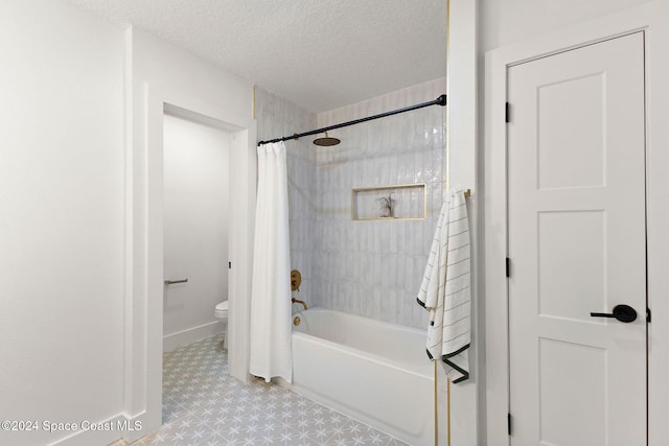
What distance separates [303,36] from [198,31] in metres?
0.70

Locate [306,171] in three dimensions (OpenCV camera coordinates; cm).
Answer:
(-30, -56, 330)

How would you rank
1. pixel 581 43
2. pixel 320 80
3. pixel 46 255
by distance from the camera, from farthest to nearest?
pixel 320 80 > pixel 46 255 > pixel 581 43

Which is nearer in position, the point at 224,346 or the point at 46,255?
the point at 46,255

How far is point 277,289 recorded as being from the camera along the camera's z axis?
8.25ft

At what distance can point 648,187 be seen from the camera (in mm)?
1241

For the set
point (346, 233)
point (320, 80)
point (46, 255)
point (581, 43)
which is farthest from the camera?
point (346, 233)

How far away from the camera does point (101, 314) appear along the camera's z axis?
1.85m

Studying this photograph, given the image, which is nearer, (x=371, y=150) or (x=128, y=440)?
(x=128, y=440)

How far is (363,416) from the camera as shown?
2.07 m

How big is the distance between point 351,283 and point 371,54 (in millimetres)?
2108

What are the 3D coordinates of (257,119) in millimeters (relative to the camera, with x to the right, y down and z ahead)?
(-700, -942, 2740)

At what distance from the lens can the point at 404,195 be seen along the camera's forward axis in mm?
2896

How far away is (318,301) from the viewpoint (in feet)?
11.1

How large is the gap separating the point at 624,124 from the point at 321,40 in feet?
5.82

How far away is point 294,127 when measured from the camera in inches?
125

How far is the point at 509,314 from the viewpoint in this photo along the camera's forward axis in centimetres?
153

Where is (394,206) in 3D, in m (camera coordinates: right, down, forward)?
(0.59, -0.16, 2.95)

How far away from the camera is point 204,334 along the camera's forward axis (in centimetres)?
366

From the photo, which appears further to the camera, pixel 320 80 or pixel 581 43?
pixel 320 80

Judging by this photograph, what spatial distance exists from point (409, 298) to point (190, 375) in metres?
2.10

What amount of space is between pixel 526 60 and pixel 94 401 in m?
3.07

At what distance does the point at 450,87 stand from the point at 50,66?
7.21ft
